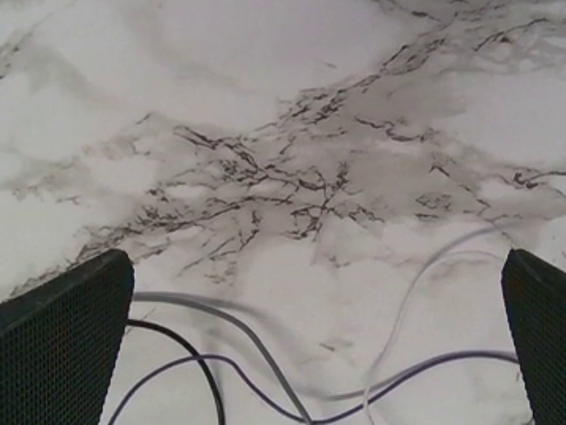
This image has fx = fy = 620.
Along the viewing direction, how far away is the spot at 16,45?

It's 29.6 cm away.

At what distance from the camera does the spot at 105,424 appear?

It's roughly 29.2 cm from the lens.

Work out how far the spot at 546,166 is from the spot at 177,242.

They're about 15.9 cm apart.

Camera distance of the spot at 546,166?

Roughly 24.0 cm from the viewpoint.

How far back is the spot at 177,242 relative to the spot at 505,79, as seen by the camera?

About 3.7 cm further away.

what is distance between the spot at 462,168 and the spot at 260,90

9.2 cm

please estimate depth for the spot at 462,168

I'd say 24.8 cm.

